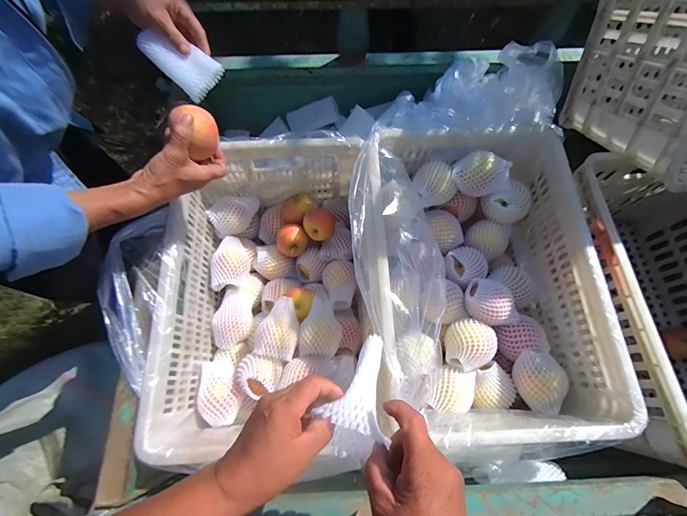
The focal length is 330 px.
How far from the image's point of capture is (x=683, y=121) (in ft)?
1.527

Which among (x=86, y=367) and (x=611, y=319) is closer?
(x=611, y=319)

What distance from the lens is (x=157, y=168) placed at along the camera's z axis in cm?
43.3

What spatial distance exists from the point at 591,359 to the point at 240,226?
2.320 ft

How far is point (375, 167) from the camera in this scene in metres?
0.601

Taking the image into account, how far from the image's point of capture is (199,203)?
669 millimetres

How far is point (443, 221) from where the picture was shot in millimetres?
709

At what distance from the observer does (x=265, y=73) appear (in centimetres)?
72.4

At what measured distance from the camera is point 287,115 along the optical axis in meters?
0.841

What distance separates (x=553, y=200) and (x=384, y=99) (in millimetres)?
454

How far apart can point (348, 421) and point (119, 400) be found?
0.385m

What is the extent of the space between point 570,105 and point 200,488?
2.873 feet

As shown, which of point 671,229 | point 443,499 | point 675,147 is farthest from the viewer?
point 671,229

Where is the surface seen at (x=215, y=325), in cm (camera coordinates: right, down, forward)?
(-26.6, 14.1, 69.2)

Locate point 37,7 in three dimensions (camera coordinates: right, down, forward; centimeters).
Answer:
(-37.8, -30.9, 40.9)

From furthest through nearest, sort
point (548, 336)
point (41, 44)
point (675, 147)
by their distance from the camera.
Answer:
point (548, 336) → point (675, 147) → point (41, 44)

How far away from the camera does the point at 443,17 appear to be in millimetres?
1583

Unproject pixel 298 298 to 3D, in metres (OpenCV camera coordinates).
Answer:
(-0.092, 0.083, 0.675)

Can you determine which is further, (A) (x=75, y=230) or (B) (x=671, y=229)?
(B) (x=671, y=229)

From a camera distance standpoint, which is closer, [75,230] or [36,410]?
[75,230]

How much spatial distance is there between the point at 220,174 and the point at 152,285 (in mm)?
215

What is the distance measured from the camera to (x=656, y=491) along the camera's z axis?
448 millimetres

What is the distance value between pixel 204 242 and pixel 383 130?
42.1cm
